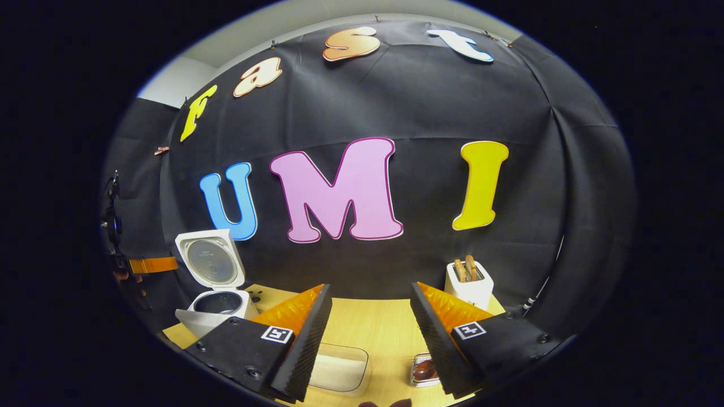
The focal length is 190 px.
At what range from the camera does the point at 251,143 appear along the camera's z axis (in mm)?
483

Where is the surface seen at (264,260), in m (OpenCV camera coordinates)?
(-0.399, 0.239, 0.623)

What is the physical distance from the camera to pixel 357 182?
468 mm

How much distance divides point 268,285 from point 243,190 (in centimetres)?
54.3

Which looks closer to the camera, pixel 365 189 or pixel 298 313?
pixel 298 313

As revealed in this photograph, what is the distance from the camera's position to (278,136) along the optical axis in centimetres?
47.1

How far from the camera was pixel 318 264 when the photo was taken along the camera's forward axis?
592mm

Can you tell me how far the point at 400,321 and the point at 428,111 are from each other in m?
0.734

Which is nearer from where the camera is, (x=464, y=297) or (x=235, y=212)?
(x=464, y=297)

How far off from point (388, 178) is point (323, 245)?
30.4cm

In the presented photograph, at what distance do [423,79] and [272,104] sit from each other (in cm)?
48.7

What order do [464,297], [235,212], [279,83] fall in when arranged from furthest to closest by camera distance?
[235,212]
[279,83]
[464,297]

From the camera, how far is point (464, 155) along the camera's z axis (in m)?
0.412

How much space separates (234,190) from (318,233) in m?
0.364

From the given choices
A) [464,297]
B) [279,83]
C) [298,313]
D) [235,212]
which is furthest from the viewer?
[235,212]

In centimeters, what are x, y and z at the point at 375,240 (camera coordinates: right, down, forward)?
(3.3, 10.7, 52.5)

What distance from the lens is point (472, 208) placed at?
46.3 centimetres

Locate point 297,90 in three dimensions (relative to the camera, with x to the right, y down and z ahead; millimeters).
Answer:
(-216, -433, 437)

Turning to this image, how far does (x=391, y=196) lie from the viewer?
1.557 feet

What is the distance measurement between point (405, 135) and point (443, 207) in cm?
24.6

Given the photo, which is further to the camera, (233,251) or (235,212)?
(235,212)

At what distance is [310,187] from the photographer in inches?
19.15

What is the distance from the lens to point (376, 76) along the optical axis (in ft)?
1.312
